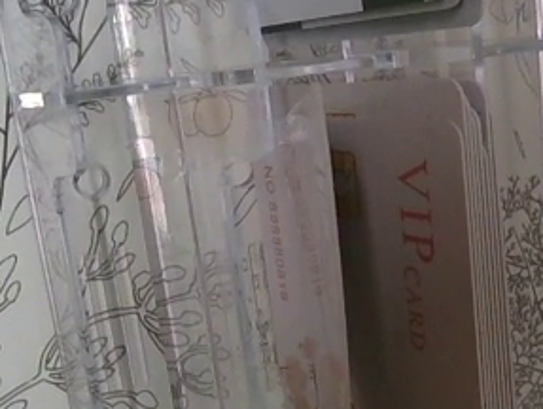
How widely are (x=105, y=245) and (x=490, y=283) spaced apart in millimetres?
87

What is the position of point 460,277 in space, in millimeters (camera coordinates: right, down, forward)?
(28, 11, 106)

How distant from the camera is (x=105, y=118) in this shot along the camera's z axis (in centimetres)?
15.7

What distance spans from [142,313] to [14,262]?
29mm

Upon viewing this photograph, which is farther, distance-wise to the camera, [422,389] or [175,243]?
[175,243]

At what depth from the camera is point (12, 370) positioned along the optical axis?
15.7cm

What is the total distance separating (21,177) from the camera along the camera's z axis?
5.98 inches

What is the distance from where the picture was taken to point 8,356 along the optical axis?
15.6cm

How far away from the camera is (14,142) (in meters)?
0.15

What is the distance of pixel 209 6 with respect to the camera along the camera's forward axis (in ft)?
0.53

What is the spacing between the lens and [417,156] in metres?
0.11

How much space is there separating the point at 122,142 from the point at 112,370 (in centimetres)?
4.9

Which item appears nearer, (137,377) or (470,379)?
(470,379)

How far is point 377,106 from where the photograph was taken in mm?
111

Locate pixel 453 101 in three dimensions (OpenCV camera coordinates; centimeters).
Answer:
(2.5, -1.4, 10.0)

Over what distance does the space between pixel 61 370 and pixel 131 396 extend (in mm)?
17

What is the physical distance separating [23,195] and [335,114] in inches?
2.76

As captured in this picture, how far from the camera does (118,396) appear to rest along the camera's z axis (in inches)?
6.55

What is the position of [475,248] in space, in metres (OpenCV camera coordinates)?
(0.029, 0.006, 0.104)
